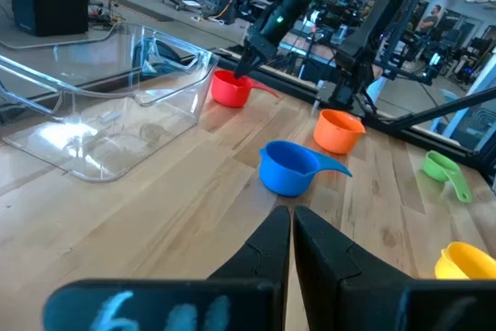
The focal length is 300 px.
Would nudging the teal handle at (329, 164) a little to the right in the camera's view make the gap between the teal handle and the gripper larger or smaller? Answer in JSON.
Answer: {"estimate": "larger"}
In the camera image, if the gripper moves a little to the left, is it moving away from or toward the orange cup at (339, 131)? Answer in JSON.
Answer: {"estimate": "away from"}
